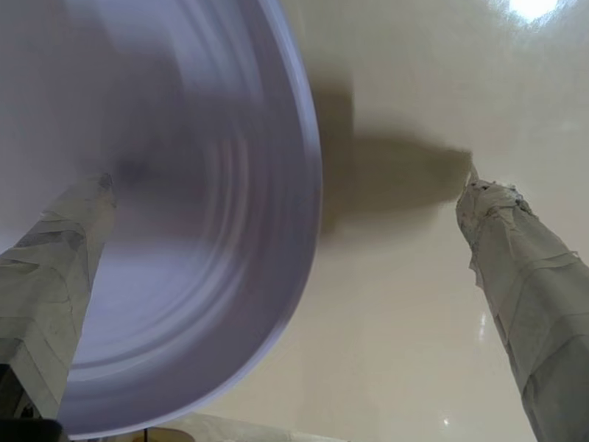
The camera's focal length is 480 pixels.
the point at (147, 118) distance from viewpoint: 6.2 in.
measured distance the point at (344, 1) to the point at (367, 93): 1.2 in.
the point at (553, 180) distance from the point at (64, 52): 6.7 in.
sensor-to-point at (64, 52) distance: 5.9 in.
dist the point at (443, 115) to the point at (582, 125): 1.7 in.
